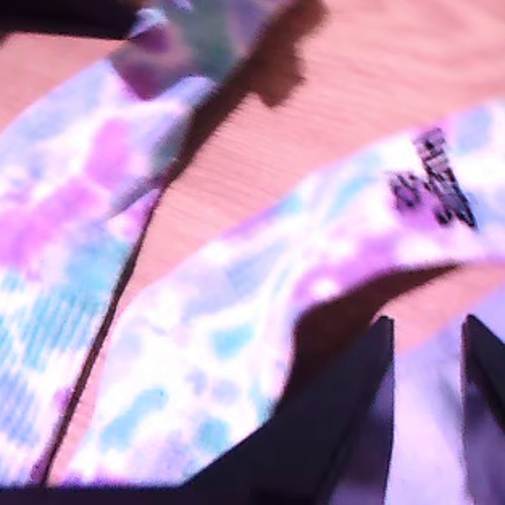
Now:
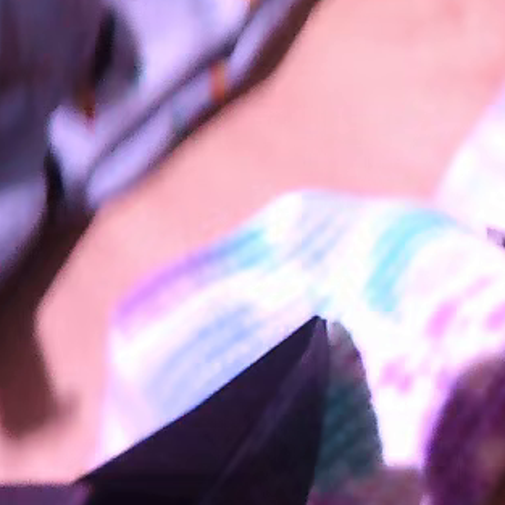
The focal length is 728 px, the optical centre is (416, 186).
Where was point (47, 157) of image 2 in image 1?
out of view
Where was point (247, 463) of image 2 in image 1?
on the gripper
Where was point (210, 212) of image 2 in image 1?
[2, 79]
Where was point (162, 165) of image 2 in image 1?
out of view
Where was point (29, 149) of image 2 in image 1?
out of view
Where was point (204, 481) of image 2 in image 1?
on the gripper
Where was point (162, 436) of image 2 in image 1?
on the gripper
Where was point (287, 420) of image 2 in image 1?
on the gripper
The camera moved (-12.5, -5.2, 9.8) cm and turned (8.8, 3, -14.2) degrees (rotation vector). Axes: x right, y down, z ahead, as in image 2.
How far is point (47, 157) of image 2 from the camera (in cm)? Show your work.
In image 1: out of view, so can't triangulate
Depth by eye ≈ 21.2 cm
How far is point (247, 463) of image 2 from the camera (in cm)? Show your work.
In image 1: it moves with the camera, so can't triangulate
Depth by eye ≈ 8.7 cm
